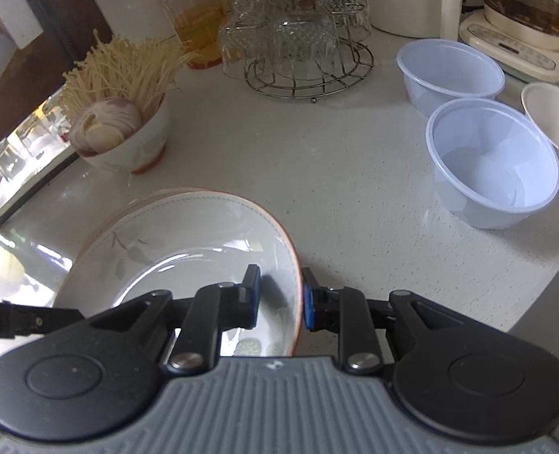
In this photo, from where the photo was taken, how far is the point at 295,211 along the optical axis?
0.240 meters

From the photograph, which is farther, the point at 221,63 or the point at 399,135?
the point at 221,63

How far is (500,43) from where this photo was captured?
0.255 meters

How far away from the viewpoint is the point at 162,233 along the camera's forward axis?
195 millimetres

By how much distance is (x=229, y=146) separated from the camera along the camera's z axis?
0.977ft

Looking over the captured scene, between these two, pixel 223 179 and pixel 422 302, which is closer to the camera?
pixel 422 302

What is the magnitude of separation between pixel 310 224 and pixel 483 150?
0.585 ft

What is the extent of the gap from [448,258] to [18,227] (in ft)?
1.775

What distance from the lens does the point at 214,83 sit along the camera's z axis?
0.376 meters

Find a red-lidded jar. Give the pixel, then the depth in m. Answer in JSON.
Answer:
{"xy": [190, 24], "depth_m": 0.358}

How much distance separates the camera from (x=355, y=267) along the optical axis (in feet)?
0.674

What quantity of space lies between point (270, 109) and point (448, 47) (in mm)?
227

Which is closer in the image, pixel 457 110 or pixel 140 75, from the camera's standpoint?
pixel 457 110

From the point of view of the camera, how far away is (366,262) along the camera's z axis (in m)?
0.205

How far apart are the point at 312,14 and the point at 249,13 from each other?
0.219 ft

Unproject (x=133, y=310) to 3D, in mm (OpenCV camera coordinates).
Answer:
(-44, 26, 80)

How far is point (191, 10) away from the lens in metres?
0.339

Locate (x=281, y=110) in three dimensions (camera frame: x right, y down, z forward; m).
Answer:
(0.003, -0.128, 0.311)
